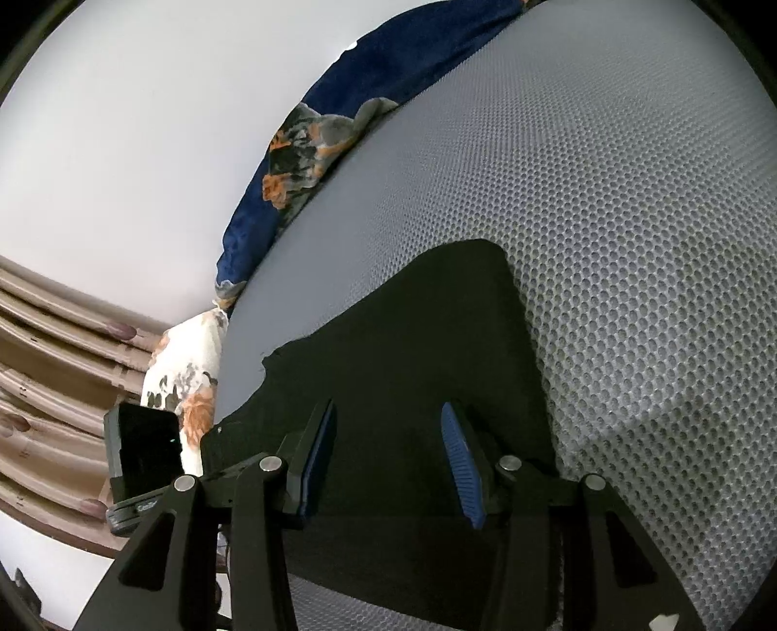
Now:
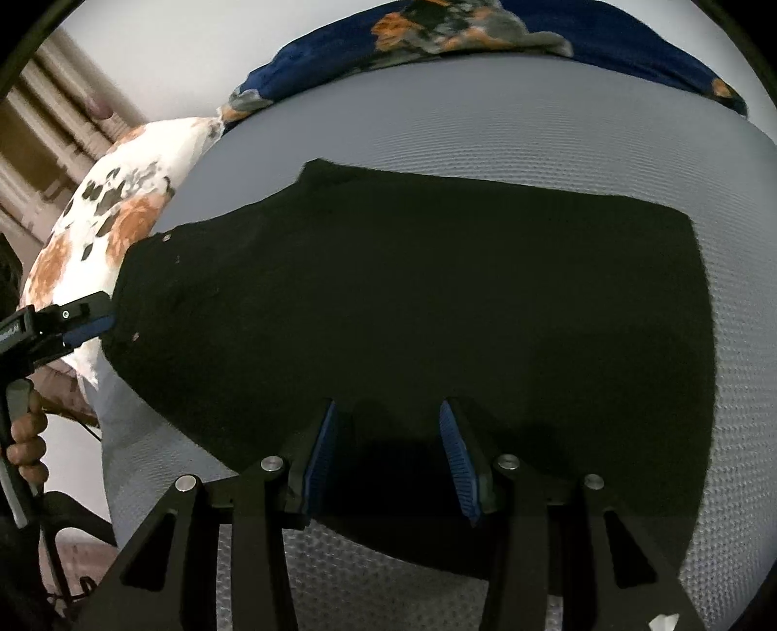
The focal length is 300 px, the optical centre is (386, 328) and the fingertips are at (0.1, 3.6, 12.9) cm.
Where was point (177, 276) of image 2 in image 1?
[234, 453]
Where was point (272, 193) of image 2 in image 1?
[257, 388]
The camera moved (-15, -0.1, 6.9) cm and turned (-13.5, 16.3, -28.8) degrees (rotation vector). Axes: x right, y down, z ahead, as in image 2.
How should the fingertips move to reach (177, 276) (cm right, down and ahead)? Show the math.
In image 1: (234, 453)
Lens distortion: too large to triangulate
Estimated depth ~ 22.3 cm
Right of the camera ~ -19.2 cm
Down from the camera ~ -4.8 cm
From the fingertips = (right, down, depth) - fingertips = (-19.2, -4.8, 22.3) - (0.1, 3.6, 12.9) = (-19.3, -8.4, 9.4) cm
Between the fingers? no
